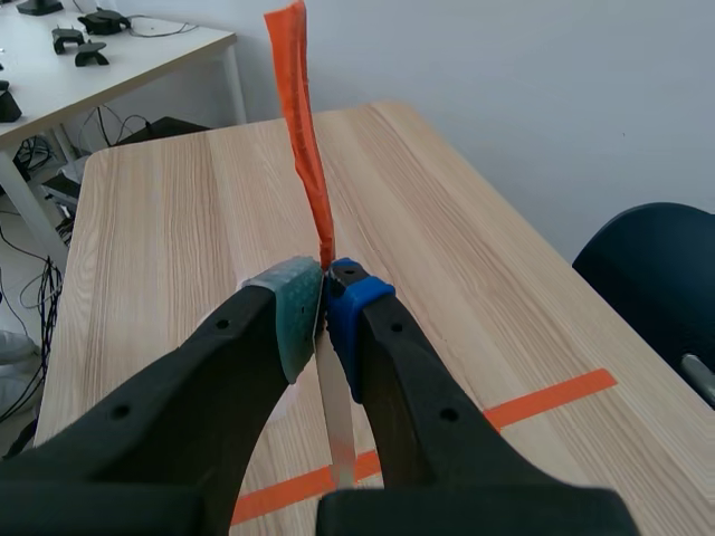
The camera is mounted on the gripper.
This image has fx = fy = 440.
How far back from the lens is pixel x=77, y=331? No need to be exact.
48 cm
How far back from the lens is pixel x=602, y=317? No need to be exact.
48 cm
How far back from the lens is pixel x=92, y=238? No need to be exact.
60 cm
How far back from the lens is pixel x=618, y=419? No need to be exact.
40 cm
